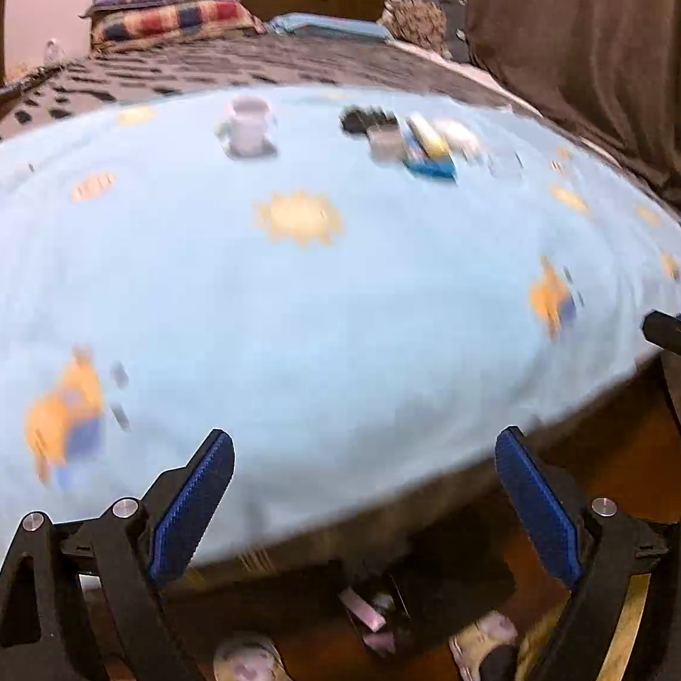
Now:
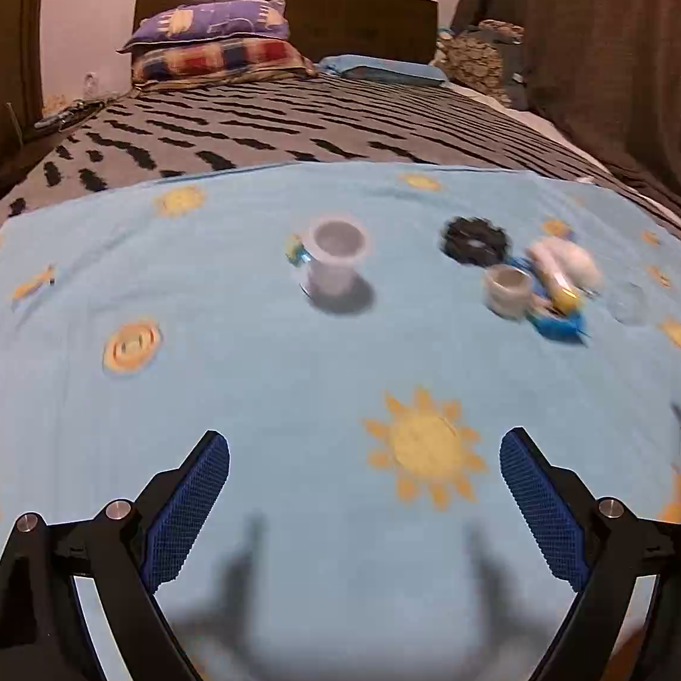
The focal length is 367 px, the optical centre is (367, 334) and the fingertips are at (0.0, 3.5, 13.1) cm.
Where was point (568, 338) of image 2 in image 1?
[439, 177]
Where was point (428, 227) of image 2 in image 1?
[332, 117]
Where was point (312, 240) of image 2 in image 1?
[230, 109]
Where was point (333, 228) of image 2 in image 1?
[246, 103]
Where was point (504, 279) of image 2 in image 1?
[383, 137]
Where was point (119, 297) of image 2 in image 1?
[83, 167]
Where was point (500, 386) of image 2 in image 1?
[367, 194]
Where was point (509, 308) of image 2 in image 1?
[386, 156]
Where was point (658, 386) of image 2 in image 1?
[528, 214]
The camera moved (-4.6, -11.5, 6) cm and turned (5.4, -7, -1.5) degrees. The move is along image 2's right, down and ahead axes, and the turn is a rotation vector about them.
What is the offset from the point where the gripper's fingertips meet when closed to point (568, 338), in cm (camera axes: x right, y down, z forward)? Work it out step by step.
Match in image 1: (439, 177)
Lens distortion: too large to triangulate
Depth by eye ≈ 25.2 cm
Right of the camera ≈ 15.5 cm
Down from the camera ≈ 0.3 cm
Offset = (right, down, depth) - fingertips = (15.5, 0.3, 25.2) - (0.0, 3.5, 13.1) = (15.5, -3.2, 12.1) cm
Between the fingers? no
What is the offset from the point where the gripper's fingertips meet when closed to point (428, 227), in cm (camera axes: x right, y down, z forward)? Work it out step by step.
Match in image 1: (332, 117)
Lens distortion: too large to triangulate
Depth by eye ≈ 34.6 cm
Right of the camera ≈ 6.0 cm
Down from the camera ≈ -10.6 cm
Offset = (right, down, depth) - fingertips = (6.0, -10.6, 34.6) - (0.0, 3.5, 13.1) = (6.0, -14.1, 21.5) cm
Between the fingers? no
